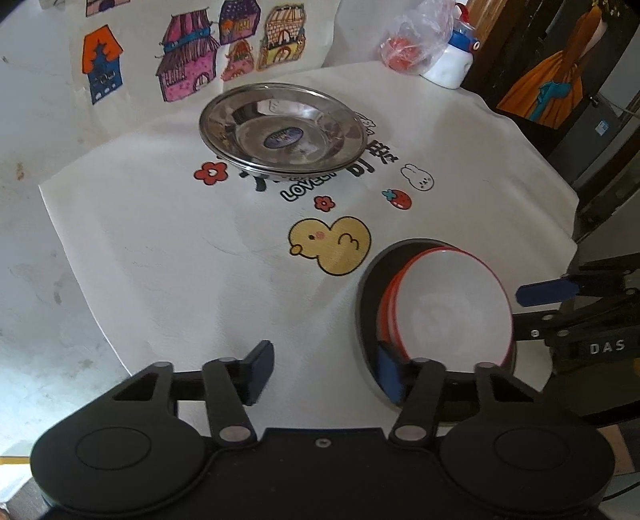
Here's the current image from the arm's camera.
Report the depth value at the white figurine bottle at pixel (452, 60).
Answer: 427 mm
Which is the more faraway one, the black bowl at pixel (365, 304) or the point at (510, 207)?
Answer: the point at (510, 207)
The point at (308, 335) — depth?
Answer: 199 mm
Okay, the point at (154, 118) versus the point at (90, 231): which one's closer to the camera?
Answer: the point at (90, 231)
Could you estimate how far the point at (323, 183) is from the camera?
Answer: 270 mm
